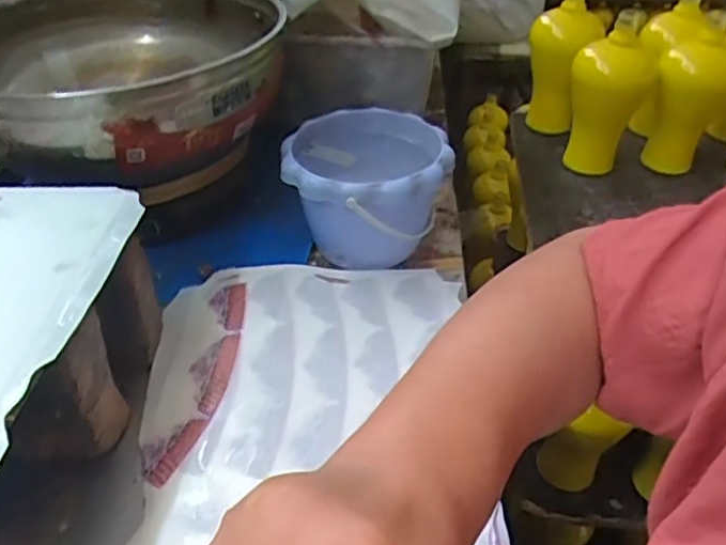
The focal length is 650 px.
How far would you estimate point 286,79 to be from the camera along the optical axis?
0.76 meters

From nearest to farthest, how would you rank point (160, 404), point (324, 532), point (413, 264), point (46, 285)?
point (324, 532)
point (46, 285)
point (160, 404)
point (413, 264)

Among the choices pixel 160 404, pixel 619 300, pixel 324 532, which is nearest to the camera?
pixel 324 532

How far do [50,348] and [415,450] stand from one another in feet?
0.82

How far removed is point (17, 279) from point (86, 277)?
4.8 cm

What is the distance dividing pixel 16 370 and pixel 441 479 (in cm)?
26.2

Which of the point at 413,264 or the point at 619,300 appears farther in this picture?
the point at 413,264

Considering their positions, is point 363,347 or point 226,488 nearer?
point 226,488

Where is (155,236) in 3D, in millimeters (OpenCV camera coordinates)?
(-213, -37, 669)

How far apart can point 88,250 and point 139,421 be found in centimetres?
14.6

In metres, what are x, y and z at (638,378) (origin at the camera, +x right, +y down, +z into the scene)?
(0.140, 0.054, 0.331)

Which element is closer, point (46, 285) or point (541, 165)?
point (46, 285)

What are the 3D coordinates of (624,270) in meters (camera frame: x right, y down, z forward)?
(0.130, -0.001, 0.325)

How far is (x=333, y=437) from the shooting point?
500 mm

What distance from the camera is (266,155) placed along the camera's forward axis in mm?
811

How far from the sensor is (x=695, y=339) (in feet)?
0.94

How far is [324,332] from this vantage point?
579 millimetres

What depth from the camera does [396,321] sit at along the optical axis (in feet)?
1.97

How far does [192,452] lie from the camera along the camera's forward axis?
47.7cm

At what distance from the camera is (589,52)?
93.7cm

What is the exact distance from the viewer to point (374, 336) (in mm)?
580

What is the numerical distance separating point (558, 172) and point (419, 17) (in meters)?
0.37

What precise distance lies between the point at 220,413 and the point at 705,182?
87.2 centimetres
